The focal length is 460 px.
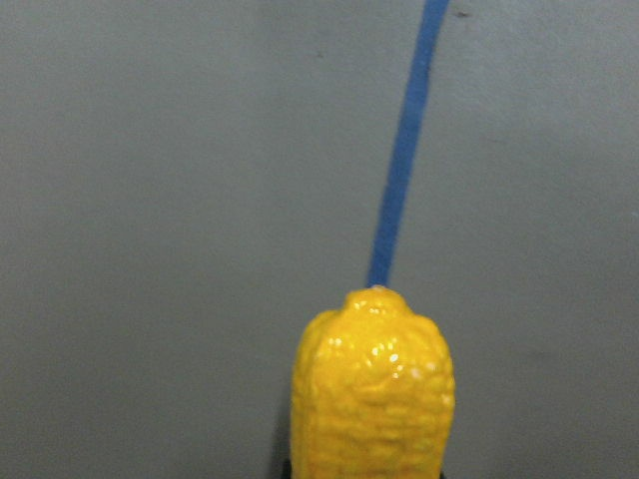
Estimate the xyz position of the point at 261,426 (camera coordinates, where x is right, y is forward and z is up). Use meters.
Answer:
(-0.027, 0.207, -0.085)

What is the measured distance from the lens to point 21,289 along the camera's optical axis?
0.734 feet

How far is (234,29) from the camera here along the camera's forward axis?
0.210 meters

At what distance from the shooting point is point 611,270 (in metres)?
0.187

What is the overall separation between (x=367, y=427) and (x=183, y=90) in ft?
0.545

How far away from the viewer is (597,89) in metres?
0.189

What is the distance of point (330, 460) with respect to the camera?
0.432 feet

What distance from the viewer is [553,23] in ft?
0.627

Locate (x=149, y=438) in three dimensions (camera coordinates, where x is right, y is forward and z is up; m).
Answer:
(-0.080, 0.214, -0.093)

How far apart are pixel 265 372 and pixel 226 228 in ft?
0.221

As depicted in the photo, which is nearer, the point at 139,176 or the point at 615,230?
the point at 615,230

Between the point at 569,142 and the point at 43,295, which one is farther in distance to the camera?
the point at 43,295

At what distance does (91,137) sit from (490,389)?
21.3cm

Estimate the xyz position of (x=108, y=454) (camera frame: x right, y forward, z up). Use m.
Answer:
(-0.100, 0.216, -0.102)

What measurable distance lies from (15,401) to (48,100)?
0.147 metres

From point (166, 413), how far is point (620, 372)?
7.72 inches

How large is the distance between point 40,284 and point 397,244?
0.561 ft

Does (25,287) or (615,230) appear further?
(25,287)

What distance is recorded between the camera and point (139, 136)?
0.708 ft

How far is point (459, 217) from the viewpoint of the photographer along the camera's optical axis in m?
0.196

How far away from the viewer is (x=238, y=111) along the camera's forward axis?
0.209 m
